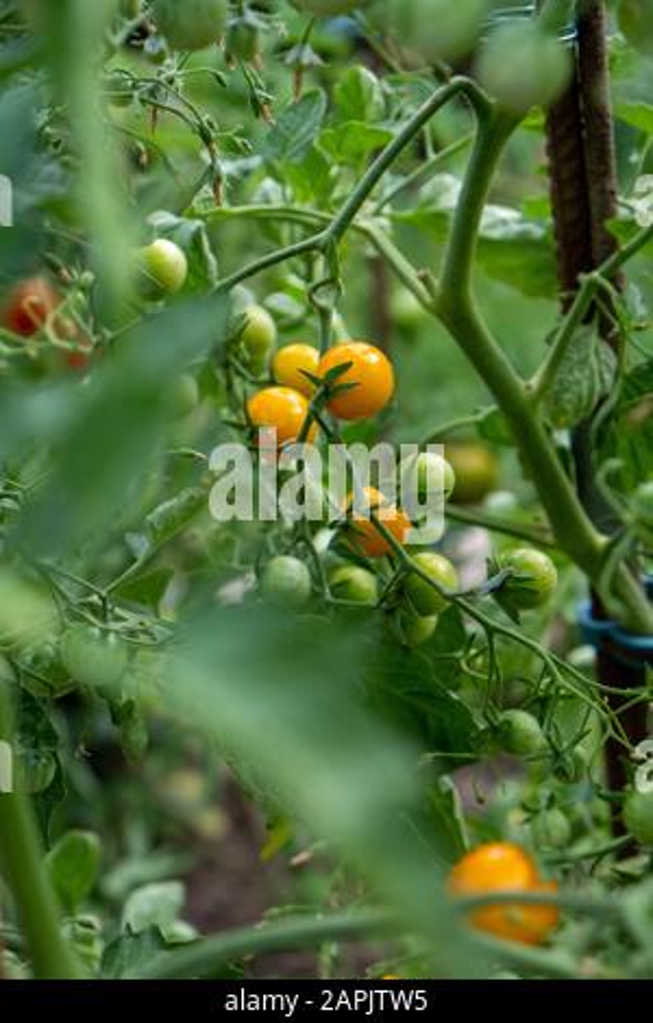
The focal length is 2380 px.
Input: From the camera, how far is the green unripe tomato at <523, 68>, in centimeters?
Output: About 69.2cm.
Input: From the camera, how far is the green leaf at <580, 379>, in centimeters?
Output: About 87.8cm.
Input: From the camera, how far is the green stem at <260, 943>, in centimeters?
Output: About 56.2cm.
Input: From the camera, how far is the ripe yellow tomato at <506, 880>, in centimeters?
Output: About 64.2cm.
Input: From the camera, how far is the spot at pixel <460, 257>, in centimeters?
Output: About 84.4cm.
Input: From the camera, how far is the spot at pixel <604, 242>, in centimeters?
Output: About 92.7cm.
